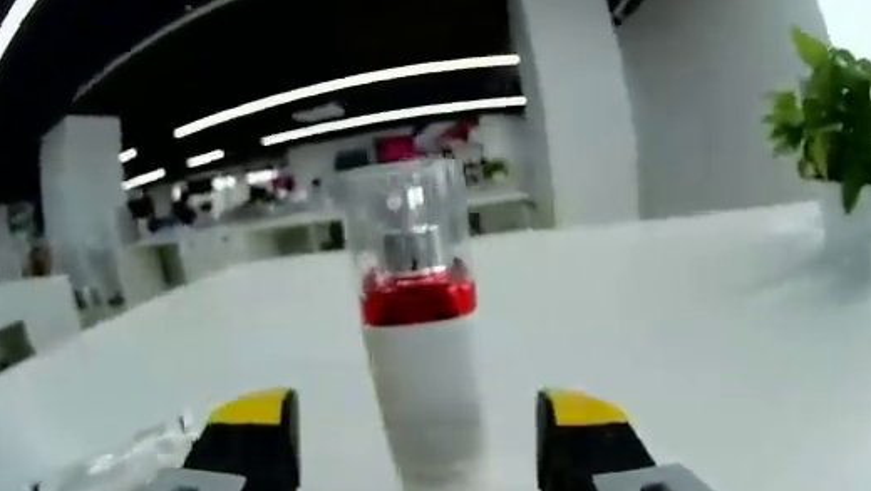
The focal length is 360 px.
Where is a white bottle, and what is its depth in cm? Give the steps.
Position in the image: (409, 232)
Endpoints: (369, 357), (472, 346)
Span in pixels = sqrt((472 - 369)**2 + (357 - 346)**2) = 104 px
Real span ~ 3.4 cm
Depth = focal length * real span / span in pixels = 360 * 3.4 / 104 = 11.8 cm
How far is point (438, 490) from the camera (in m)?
0.12
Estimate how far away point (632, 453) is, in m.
0.06
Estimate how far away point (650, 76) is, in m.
2.37
